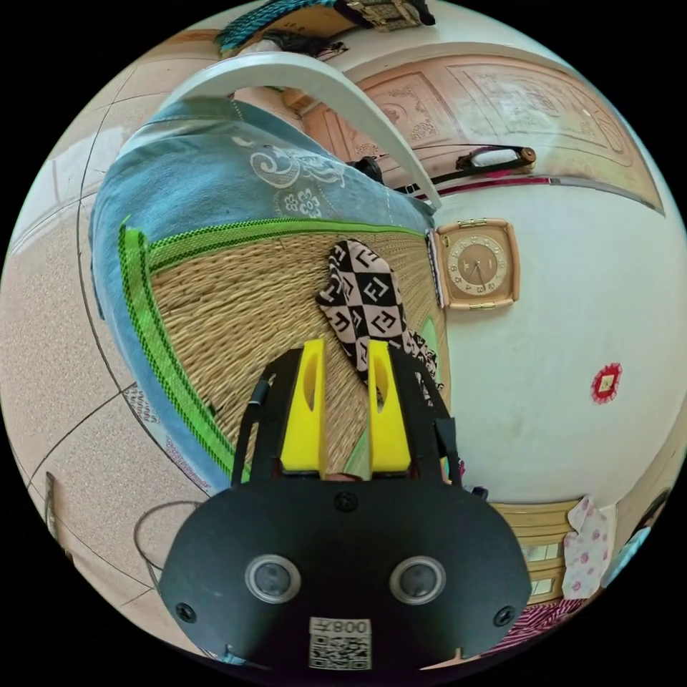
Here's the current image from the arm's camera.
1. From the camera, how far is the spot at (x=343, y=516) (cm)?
~4 cm
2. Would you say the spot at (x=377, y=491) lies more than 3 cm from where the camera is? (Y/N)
Y
